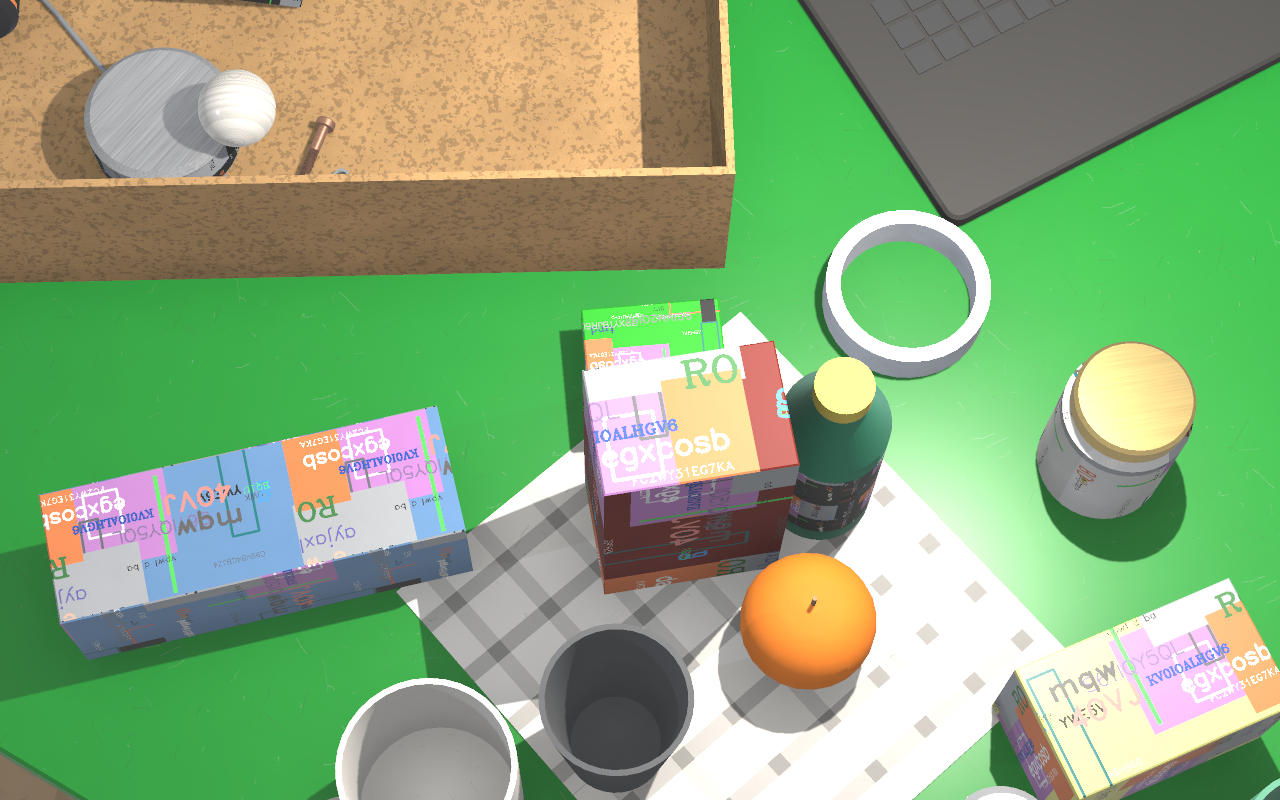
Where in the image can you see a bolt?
(317, 143)

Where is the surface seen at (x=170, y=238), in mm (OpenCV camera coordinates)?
(-256, -88, 1290)

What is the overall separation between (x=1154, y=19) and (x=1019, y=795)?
0.517 metres

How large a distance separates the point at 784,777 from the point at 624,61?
43.3 centimetres

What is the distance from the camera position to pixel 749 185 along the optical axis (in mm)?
1367

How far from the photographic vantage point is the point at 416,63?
1.389m

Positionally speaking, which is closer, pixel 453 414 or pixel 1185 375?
pixel 1185 375

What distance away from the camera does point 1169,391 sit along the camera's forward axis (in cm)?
121.3

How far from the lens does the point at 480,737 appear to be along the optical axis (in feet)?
4.079

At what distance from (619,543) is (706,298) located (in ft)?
0.661

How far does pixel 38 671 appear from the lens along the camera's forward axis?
1.258 meters

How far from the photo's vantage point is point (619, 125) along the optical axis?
137.6 centimetres

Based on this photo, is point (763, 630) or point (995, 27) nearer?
point (763, 630)

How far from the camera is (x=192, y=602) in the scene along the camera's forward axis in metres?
1.213

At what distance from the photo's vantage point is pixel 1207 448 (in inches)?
51.67

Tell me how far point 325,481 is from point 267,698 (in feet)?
0.413

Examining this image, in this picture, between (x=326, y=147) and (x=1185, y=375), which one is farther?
(x=326, y=147)

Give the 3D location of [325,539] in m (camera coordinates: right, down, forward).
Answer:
(-0.161, 0.071, 1.211)
